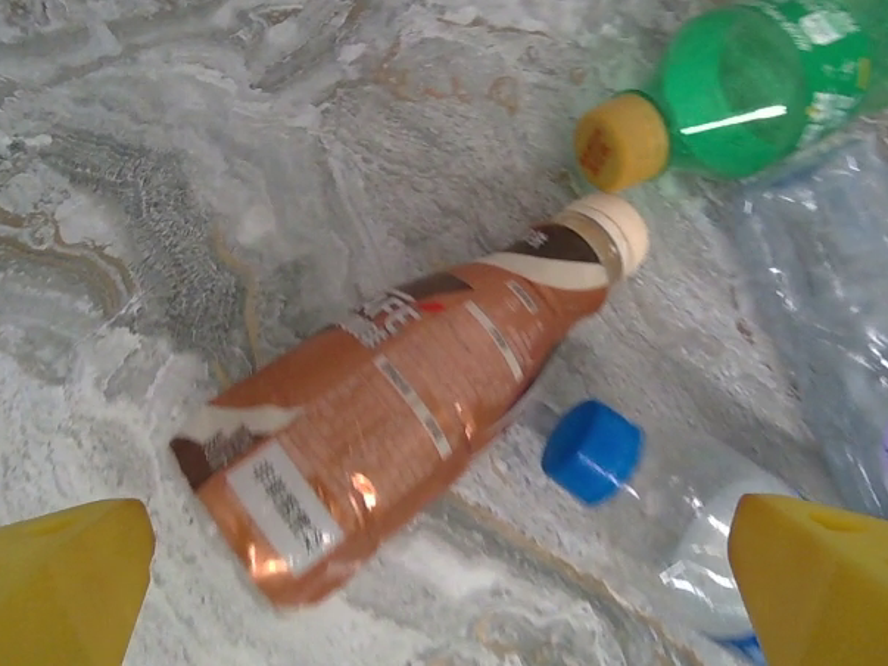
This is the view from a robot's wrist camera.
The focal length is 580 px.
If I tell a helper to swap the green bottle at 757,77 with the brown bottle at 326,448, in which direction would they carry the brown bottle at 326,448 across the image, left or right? right
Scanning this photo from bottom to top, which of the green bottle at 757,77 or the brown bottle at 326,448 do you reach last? the green bottle
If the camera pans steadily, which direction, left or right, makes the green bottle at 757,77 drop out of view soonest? left
